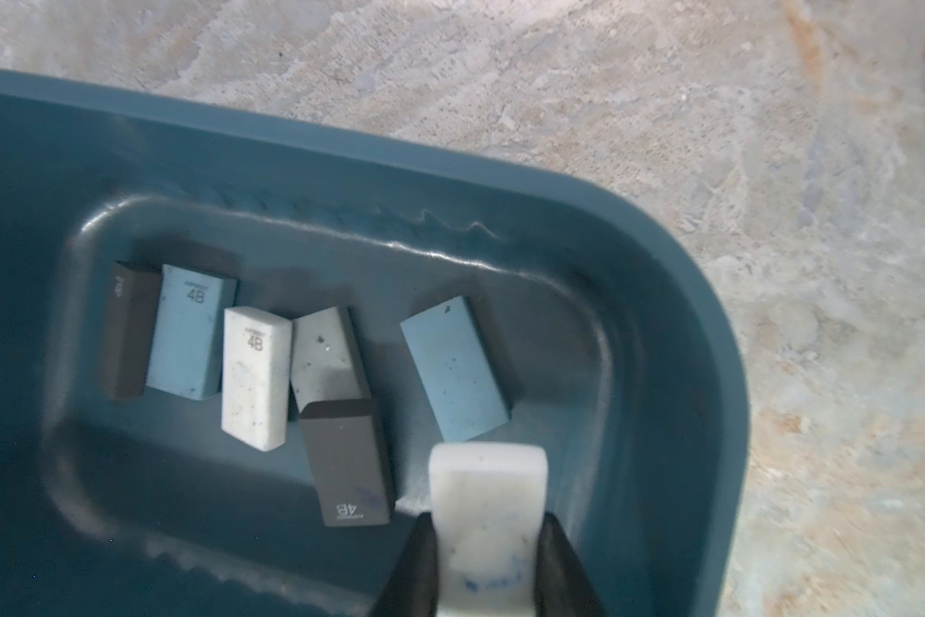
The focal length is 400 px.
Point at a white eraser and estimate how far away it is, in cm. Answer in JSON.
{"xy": [258, 334], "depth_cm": 13.5}
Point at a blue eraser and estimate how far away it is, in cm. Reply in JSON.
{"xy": [459, 380], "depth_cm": 13.8}
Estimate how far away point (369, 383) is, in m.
0.152
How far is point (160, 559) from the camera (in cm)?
15.9
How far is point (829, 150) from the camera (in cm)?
13.6
